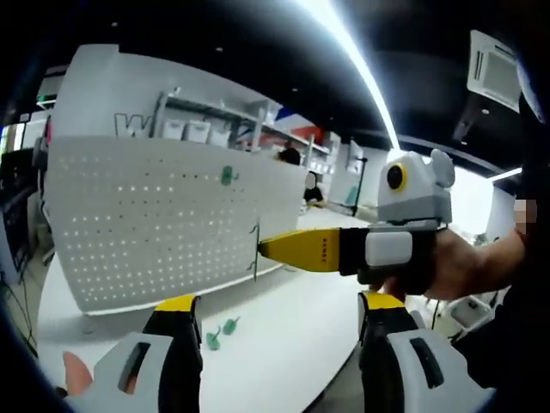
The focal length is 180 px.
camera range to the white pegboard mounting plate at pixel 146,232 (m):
0.29
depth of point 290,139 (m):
3.63
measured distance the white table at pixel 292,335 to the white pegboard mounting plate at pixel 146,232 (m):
0.39
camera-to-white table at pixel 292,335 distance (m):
0.35
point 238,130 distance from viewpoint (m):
2.93
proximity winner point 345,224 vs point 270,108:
point 345,224
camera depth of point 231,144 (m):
2.94
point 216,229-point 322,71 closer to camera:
point 216,229
